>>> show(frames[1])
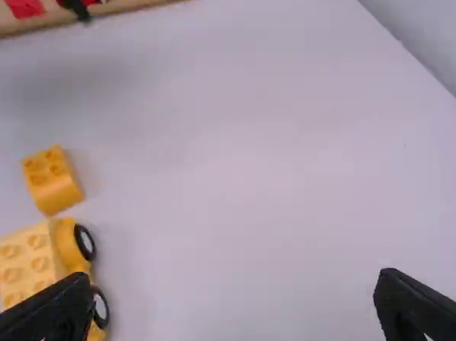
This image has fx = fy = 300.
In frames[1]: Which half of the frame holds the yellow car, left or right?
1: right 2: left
2
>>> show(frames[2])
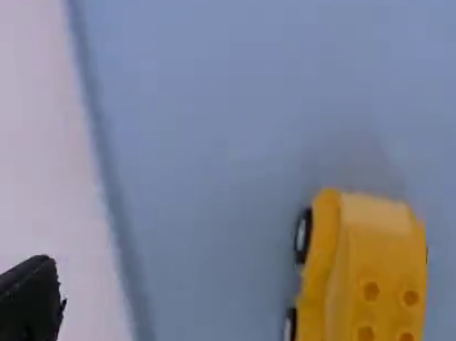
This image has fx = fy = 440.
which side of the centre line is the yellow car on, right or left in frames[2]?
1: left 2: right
2
